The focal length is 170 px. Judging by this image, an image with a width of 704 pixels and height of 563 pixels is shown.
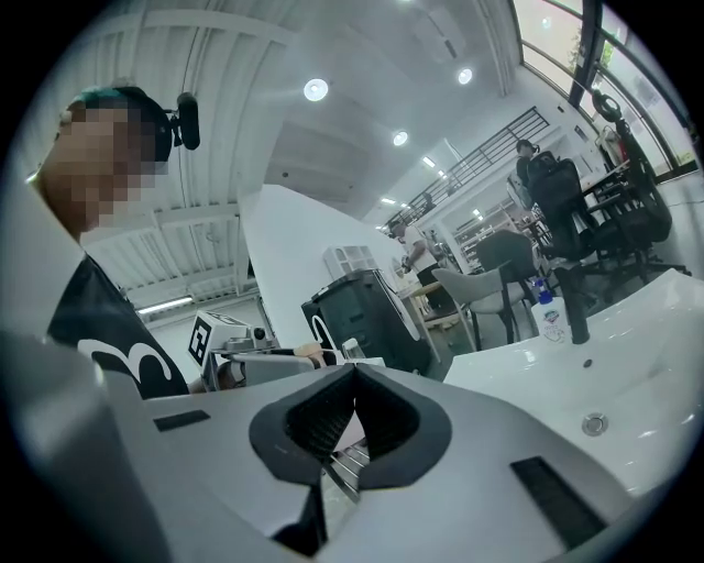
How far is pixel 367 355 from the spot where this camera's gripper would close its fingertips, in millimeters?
1179

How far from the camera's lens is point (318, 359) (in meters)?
0.152

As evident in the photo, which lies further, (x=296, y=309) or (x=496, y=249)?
(x=296, y=309)

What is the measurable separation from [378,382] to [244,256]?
3.054m

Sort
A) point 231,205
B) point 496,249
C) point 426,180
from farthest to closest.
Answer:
point 426,180, point 231,205, point 496,249

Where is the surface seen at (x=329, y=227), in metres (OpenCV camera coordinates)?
(-0.523, -1.113, 3.291)

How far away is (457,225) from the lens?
489.1cm

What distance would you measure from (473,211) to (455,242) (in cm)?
125.9

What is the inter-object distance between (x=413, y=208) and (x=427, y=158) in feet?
6.136

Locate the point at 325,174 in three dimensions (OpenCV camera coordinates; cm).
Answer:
(-93.0, -333.2, 460.6)

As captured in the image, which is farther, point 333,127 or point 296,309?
point 333,127

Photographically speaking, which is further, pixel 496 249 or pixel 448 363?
pixel 448 363

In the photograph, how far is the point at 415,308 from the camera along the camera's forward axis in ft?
4.596

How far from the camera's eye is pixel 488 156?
3.568 m

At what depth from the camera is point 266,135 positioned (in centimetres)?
104.1

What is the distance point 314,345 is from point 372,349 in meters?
1.095

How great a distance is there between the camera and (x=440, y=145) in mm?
4398

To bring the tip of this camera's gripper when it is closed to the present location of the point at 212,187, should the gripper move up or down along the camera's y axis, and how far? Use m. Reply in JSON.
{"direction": "up", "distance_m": 1.097}

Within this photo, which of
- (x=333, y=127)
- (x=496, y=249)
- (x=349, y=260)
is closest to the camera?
(x=496, y=249)

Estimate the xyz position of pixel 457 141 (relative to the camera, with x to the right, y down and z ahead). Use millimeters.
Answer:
(3448, -4739, 4082)

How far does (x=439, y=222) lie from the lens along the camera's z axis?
4916mm

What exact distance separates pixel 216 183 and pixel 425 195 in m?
5.929

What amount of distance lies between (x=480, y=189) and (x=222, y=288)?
763.9cm

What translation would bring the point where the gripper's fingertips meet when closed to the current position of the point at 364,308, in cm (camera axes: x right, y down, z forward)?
(7.9, 15.1, 112.2)

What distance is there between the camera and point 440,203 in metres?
4.848

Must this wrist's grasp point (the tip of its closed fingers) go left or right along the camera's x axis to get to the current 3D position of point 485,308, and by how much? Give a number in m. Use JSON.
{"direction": "right", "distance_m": 0.792}

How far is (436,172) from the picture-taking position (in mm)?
4800
